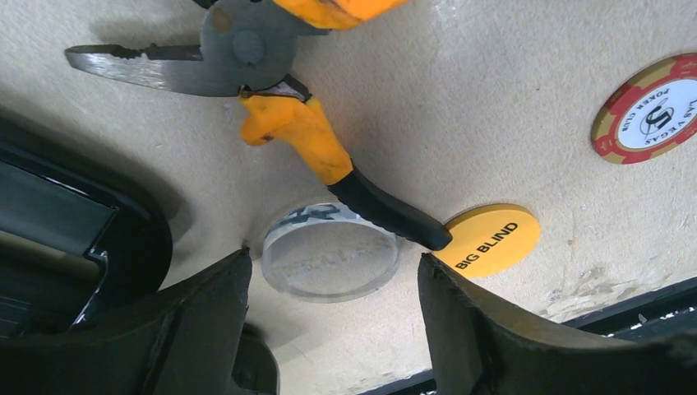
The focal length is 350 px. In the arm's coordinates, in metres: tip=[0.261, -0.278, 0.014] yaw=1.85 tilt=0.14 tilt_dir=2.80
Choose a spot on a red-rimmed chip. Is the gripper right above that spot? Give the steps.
Red-rimmed chip: at (644, 123)
Where the gripper would land: (334, 252)
Error right in the picture: about 0.106 m
Error up in the picture: about 0.059 m
Picture right, in the arm's axes = (cos(yaw), sin(yaw)) = (cos(1.85), sin(1.85)) = (-0.276, 0.961)
Picture up, in the arm's axes = (-sin(yaw), cos(yaw)) = (-0.961, -0.276)
Move = error right * picture right + error up * picture up = 0.106 * (-0.276, 0.961) + 0.059 * (-0.961, -0.276) = (-0.086, 0.086) m
New position = tip + move = (0.261, -0.278) + (-0.086, 0.086) = (0.175, -0.192) m
Length of the move = sqrt((-0.086)^2 + 0.086^2) = 0.122 m
Lined up (within 0.02 m)? 0.122 >= 0.02, so no
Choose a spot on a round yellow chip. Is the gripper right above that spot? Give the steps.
Round yellow chip: at (495, 230)
Where the gripper would land: (334, 252)
Error right in the picture: about 0.069 m
Error up in the picture: about 0.008 m
Picture right, in the arm's axes = (cos(yaw), sin(yaw)) = (cos(1.85), sin(1.85)) = (-0.276, 0.961)
Picture up, in the arm's axes = (-sin(yaw), cos(yaw)) = (-0.961, -0.276)
Move = error right * picture right + error up * picture up = 0.069 * (-0.276, 0.961) + 0.008 * (-0.961, -0.276) = (-0.027, 0.064) m
New position = tip + move = (0.261, -0.278) + (-0.027, 0.064) = (0.234, -0.214) m
Length of the move = sqrt((-0.027)^2 + 0.064^2) = 0.069 m
Lined up (within 0.02 m)? 0.069 >= 0.02, so no
